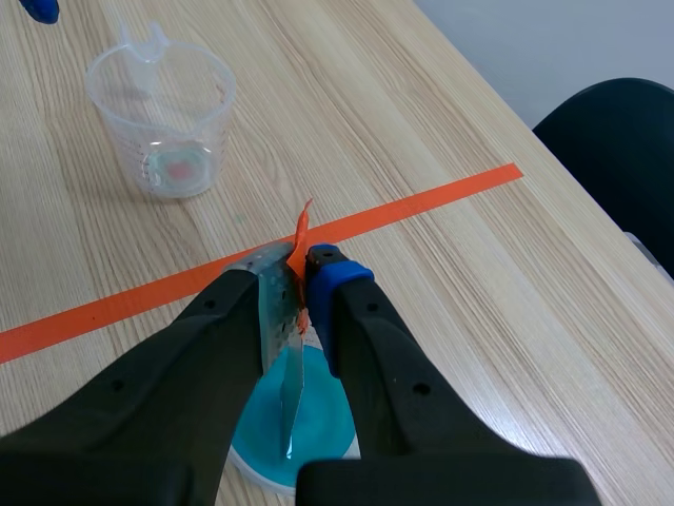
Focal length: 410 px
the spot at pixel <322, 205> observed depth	364 mm.
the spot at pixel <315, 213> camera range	357 mm.
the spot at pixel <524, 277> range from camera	378 mm.
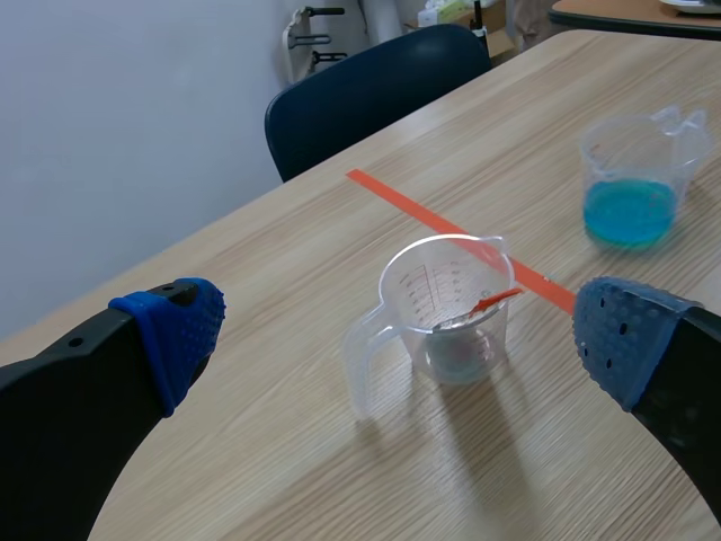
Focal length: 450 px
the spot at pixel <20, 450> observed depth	67 mm.
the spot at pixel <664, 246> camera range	395 mm.
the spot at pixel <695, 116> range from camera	377 mm.
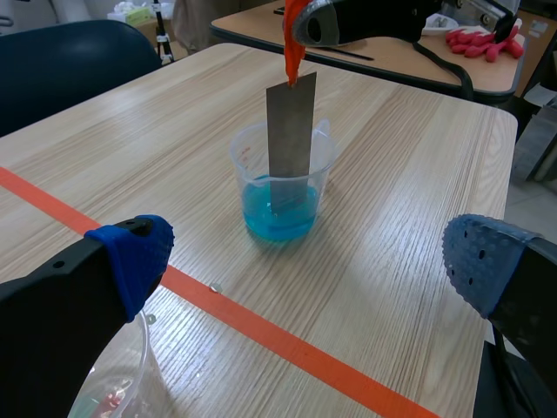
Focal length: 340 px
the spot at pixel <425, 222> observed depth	365 mm.
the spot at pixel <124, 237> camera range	87 mm.
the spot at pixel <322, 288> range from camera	301 mm.
